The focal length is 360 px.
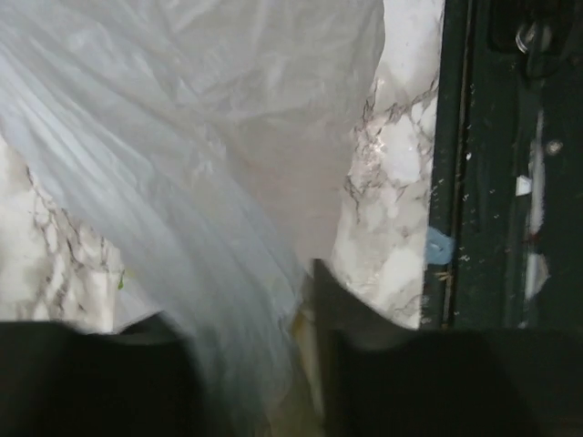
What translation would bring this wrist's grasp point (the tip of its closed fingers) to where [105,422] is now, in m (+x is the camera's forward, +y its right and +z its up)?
(-0.110, -0.015, -0.004)

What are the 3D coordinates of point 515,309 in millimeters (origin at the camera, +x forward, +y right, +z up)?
(309, 194, -76)

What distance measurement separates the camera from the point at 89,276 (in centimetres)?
29.8

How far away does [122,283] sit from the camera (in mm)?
299

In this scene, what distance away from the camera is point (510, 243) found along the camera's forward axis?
12.26 inches

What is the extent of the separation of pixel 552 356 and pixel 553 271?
1.132ft

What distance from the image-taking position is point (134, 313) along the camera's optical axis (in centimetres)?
29.8

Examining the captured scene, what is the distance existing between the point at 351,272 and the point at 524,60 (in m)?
0.242

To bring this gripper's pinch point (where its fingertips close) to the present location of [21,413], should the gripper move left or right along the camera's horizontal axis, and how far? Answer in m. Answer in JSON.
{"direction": "left", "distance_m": 0.016}

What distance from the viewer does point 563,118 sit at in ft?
1.024

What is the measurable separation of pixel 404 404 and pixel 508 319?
0.336m

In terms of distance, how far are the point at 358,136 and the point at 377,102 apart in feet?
0.113

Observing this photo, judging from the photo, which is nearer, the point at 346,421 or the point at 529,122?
the point at 346,421

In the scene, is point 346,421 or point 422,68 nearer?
point 346,421

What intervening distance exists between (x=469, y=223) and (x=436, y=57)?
149 mm

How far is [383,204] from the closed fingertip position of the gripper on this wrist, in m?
0.182

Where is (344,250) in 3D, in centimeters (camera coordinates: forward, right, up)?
(30.6, 4.3, -2.4)

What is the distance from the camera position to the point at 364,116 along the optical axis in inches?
12.16

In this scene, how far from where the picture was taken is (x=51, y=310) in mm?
296

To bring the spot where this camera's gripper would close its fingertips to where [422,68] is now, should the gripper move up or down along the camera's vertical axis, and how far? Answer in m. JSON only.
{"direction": "up", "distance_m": 0.154}

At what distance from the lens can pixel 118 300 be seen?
298 millimetres

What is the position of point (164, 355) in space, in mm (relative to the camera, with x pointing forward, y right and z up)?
(48, -17, -18)

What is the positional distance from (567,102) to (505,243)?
0.137 metres

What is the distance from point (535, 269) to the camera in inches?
12.17
